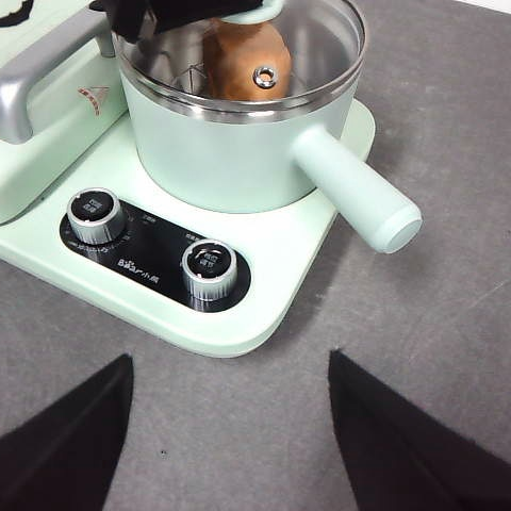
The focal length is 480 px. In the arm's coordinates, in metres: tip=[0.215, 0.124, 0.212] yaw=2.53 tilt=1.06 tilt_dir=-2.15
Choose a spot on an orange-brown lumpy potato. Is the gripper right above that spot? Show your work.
Orange-brown lumpy potato: at (245, 58)
Spot straight below the gripper: below the image
Error right in the image ~ 0.004 m
Error up in the image ~ 0.226 m
Image right, in the arm's axes = (cos(yaw), sin(yaw)) = (cos(2.53), sin(2.53)) = (-0.819, 0.574)
Image up, in the arm's axes = (-sin(yaw), cos(yaw)) = (-0.574, -0.819)
Move = error right * image right + error up * image up = 0.004 * (-0.819, 0.574) + 0.226 * (-0.574, -0.819) = (-0.133, -0.183) m
New position = tip + move = (0.215, 0.124) + (-0.133, -0.183) = (0.082, -0.059) m
Distance to move = sqrt((-0.133)**2 + (-0.183)**2) = 0.226 m
Lined up (within 0.02 m)? 0.226 >= 0.02, so no
